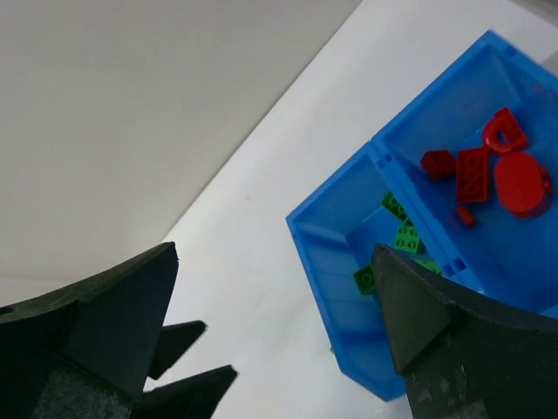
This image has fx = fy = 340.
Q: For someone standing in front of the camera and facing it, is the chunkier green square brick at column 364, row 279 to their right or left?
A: left
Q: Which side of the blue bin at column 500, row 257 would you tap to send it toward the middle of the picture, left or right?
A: right
